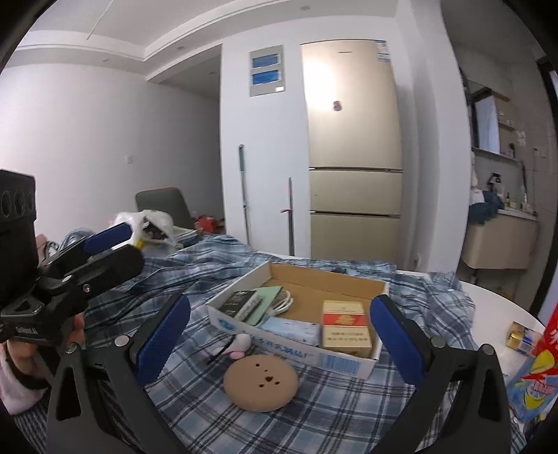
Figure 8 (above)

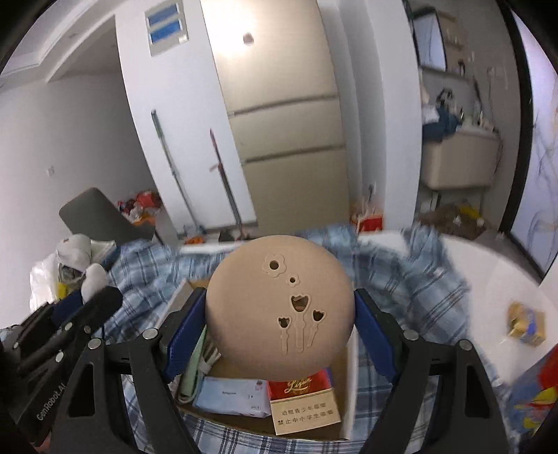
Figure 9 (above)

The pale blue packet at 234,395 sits 17 centimetres from the camera.
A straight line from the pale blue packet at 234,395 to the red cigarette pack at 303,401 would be 7 centimetres long.
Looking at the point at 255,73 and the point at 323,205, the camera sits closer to the point at 255,73.
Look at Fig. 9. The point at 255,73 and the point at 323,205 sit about 76 centimetres from each other.
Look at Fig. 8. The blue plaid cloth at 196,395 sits 18 centimetres from the camera.
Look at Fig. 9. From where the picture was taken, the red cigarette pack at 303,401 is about 14 centimetres away.
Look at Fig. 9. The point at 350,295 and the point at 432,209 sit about 200 centimetres from each other.
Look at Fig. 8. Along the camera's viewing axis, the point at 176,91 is 245 centimetres out.
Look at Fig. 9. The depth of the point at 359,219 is 132 centimetres.
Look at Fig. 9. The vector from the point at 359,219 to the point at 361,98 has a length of 82 centimetres.
